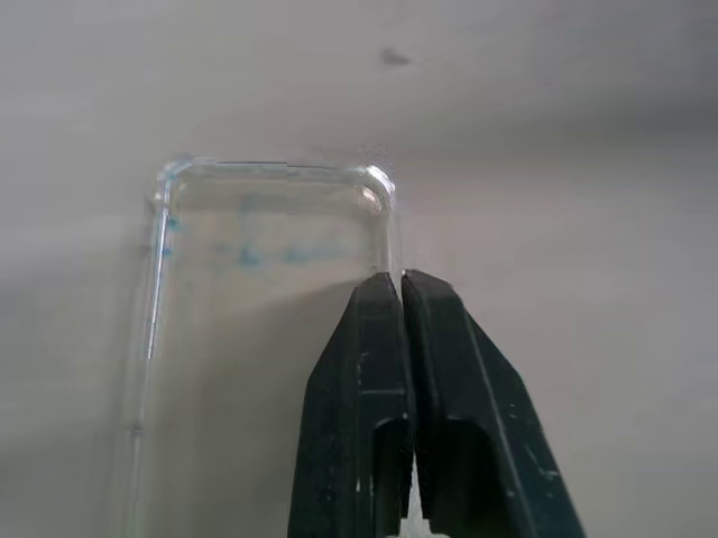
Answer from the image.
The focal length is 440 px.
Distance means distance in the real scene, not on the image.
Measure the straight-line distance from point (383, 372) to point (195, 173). 0.078 meters.
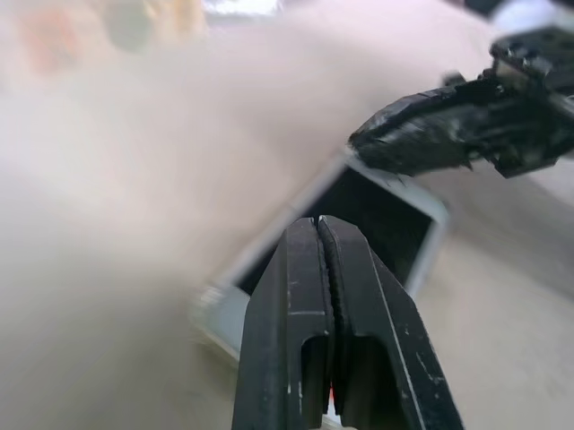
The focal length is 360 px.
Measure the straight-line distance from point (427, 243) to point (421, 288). 0.020 meters.
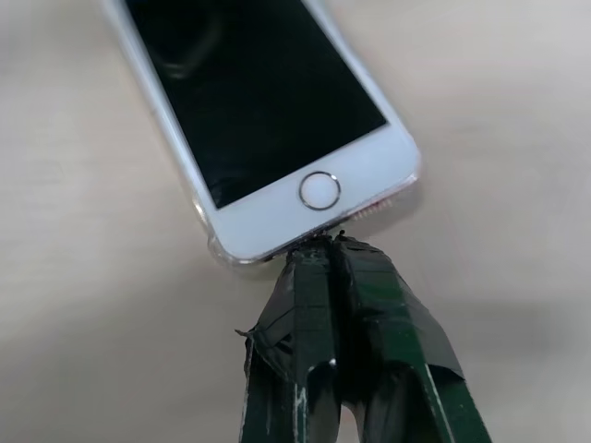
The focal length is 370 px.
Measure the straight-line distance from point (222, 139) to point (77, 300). 0.059 meters.
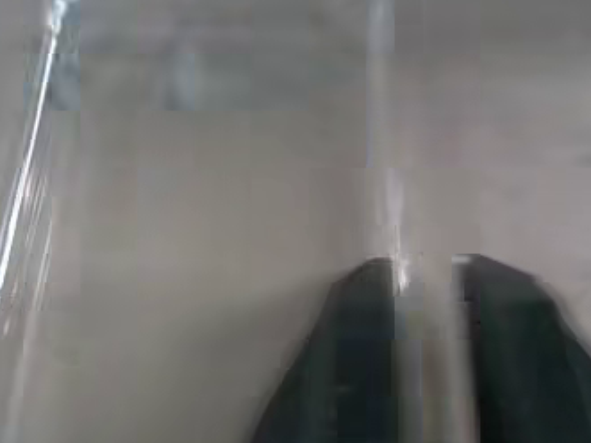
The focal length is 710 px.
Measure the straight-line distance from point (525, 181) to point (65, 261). 0.075 meters.
